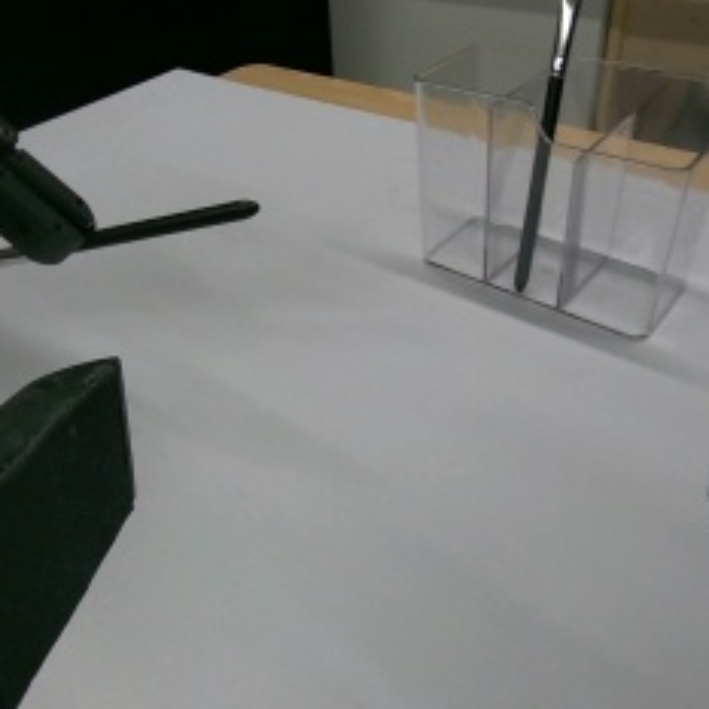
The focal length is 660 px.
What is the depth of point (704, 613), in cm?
20.5
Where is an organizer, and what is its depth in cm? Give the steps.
Position in the image: (646, 117)
Edges: (545, 304), (581, 61)
Span in the image = sqrt((581 - 545)^2 + (304 - 61)^2) = 246 px
Physical span ≈ 11.6 cm
Depth = focal length * physical span / span in the image = 660 * 11.6 / 246 = 31.1 cm
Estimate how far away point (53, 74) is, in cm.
120.9
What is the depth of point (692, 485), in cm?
24.2
